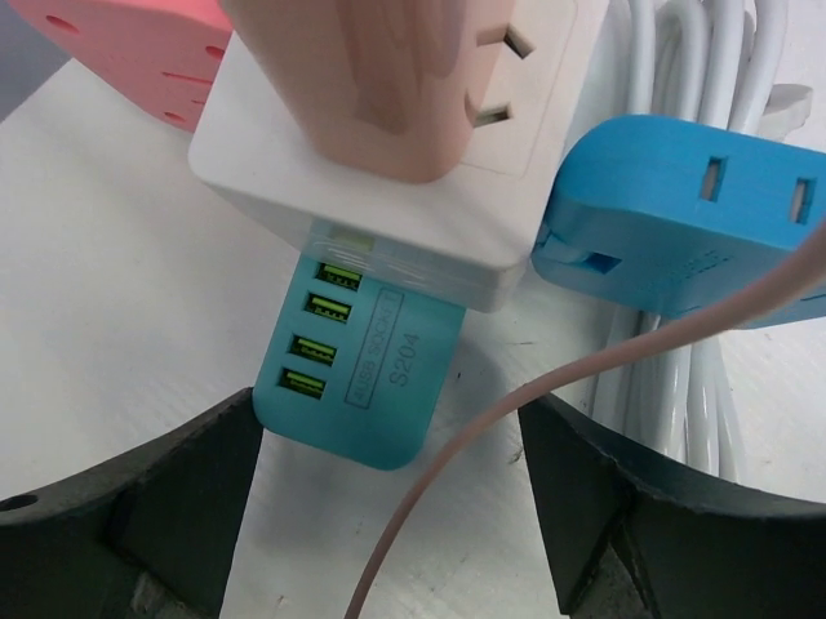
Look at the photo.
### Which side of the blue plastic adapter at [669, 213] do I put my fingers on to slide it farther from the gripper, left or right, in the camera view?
Left.

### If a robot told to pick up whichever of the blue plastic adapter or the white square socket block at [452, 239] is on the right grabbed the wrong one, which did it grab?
The white square socket block.

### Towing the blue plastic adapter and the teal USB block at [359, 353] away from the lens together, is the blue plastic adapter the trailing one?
Yes.

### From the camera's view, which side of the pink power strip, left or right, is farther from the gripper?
Left.

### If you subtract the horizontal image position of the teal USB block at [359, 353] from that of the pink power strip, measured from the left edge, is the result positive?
No.

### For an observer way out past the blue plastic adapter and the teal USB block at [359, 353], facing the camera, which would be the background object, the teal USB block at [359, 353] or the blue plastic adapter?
The blue plastic adapter.

